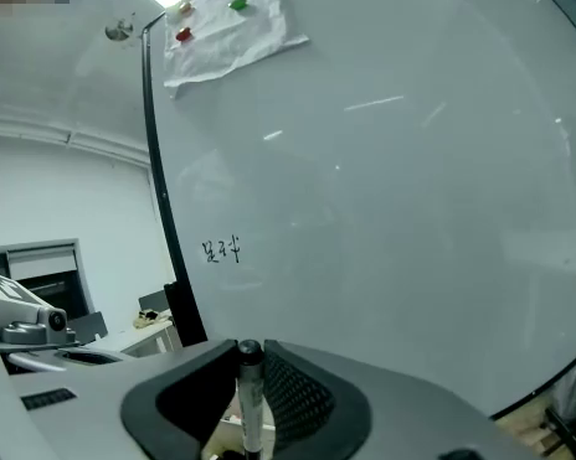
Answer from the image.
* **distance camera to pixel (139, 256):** 1810 mm
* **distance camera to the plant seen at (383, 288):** Not in the image
